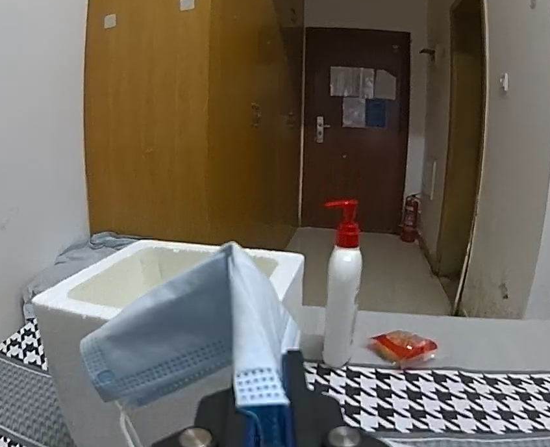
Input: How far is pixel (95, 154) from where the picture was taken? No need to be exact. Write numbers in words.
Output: one hundred fifty-eight centimetres
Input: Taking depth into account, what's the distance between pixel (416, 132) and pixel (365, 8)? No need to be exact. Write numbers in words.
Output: one hundred thirty-four centimetres
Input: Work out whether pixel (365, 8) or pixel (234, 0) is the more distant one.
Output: pixel (365, 8)
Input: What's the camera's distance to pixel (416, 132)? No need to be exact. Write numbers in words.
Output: three hundred sixty-three centimetres
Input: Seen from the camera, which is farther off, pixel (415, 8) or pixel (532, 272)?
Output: pixel (415, 8)
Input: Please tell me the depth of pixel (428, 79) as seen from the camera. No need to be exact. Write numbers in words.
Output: three hundred thirty-nine centimetres
